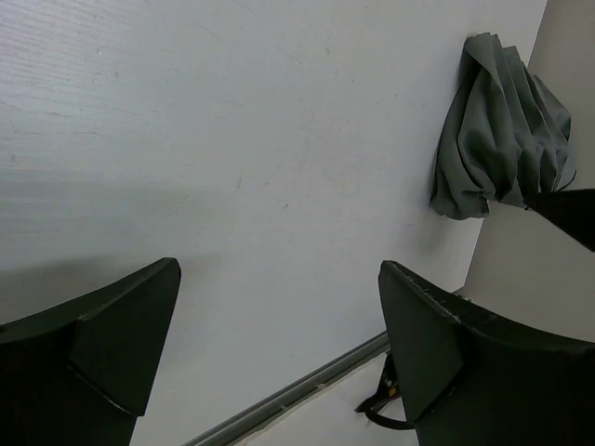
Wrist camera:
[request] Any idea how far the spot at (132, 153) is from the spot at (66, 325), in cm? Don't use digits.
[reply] twelve centimetres
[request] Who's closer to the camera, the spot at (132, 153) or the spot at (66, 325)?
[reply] the spot at (66, 325)
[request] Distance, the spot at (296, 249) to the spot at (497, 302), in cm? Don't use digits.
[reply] sixty-three centimetres
